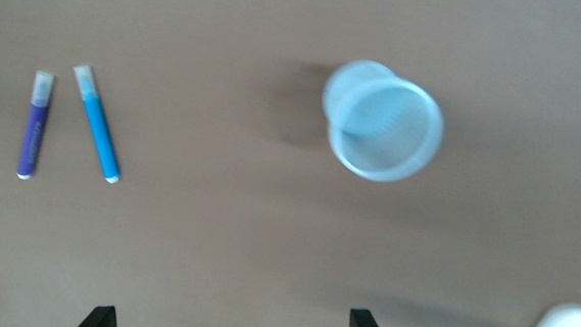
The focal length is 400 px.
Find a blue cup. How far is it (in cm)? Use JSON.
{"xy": [385, 120], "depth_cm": 42.3}
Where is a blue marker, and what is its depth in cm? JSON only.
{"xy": [96, 124], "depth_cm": 42.9}
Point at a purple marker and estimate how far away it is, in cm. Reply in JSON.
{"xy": [32, 124], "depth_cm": 43.1}
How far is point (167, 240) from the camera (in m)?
0.51
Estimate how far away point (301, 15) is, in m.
0.39
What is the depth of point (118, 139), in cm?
44.8
